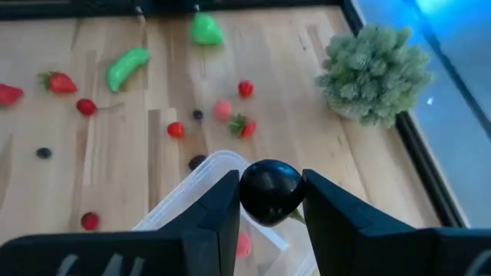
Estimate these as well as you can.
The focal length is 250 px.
Question: If the picture were rotated 90 degrees to the right, would the dark cherry at (271, 186) sit below or above the strawberry at (58, 83)?
Answer: Below.

Question: To push the dark cherry at (271, 186) away from the strawberry at (58, 83), which side of the dark cherry at (271, 186) does my hand go on, left or right, from the camera's view?
Answer: Left.

